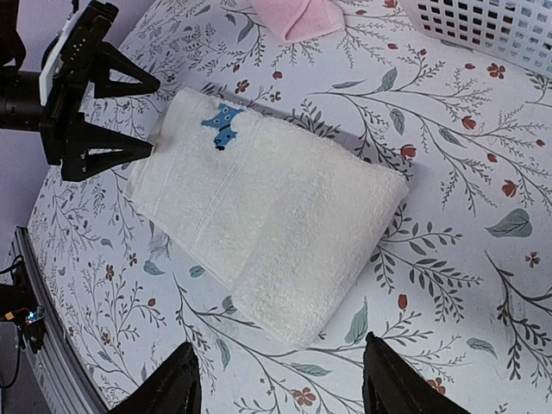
Looking through the camera, the spot at (95, 272) is about 31 centimetres away.
Of the spot at (104, 110) and the spot at (229, 313), the one in front from the camera's view is the spot at (229, 313).
Between the spot at (383, 109) and the spot at (392, 360), the nearer to the camera turns out to be the spot at (392, 360).
Between the spot at (229, 313) and the spot at (392, 360), the distance is 16 centimetres.
